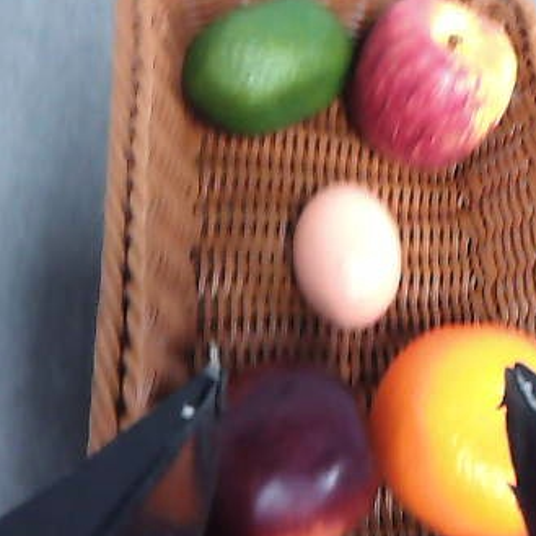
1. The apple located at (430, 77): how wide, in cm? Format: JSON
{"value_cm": 7.1}
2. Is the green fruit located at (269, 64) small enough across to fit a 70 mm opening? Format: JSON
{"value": true}
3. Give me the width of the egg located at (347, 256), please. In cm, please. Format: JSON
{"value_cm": 4.3}
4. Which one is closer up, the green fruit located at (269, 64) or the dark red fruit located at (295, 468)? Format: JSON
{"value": "dark red fruit"}
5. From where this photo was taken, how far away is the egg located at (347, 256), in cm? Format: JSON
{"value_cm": 28.6}
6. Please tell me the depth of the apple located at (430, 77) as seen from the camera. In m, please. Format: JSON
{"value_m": 0.307}
